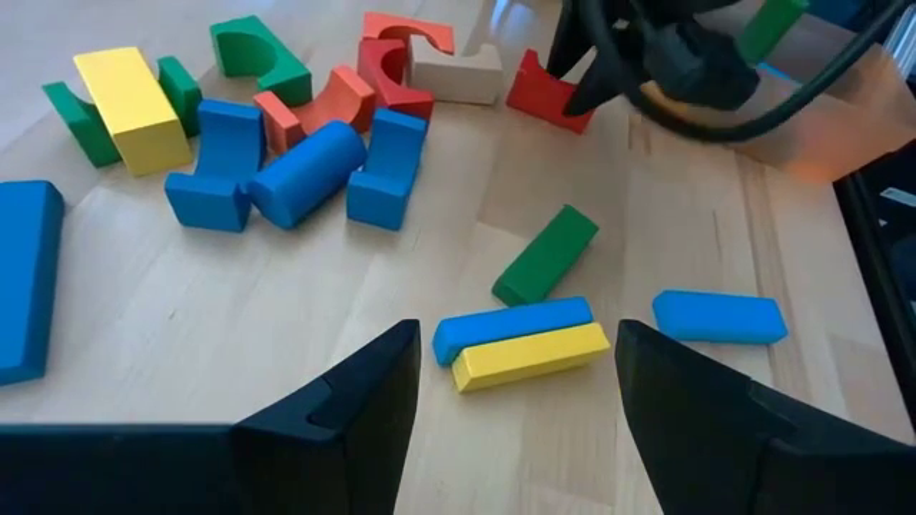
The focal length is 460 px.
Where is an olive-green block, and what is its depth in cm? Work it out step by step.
Pixel: (252, 55)
Edge pixels: (218, 24), (299, 105)
Span in pixels = √((299 - 218)² + (105 - 24)²) = 115 px
Physical span ≈ 6.6 cm
Distance from the camera = focal length · physical span / span in pixels = 460 · 6.6 / 115 = 26.4 cm
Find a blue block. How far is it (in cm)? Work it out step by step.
Pixel: (465, 331)
Edge pixels: (434, 346), (586, 300)
Span in pixels = √((586 - 434)² + (346 - 300)²) = 159 px
Physical span ≈ 7.8 cm
Distance from the camera = focal length · physical span / span in pixels = 460 · 7.8 / 159 = 22.6 cm
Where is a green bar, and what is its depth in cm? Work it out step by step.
Pixel: (523, 286)
Edge pixels: (528, 245), (563, 275)
Span in pixels = √((563 - 528)² + (275 - 245)²) = 46 px
Physical span ≈ 2.5 cm
Distance from the camera = focal length · physical span / span in pixels = 460 · 2.5 / 46 = 25.0 cm
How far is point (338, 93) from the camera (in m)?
0.27
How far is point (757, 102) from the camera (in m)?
0.33
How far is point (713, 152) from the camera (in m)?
0.37
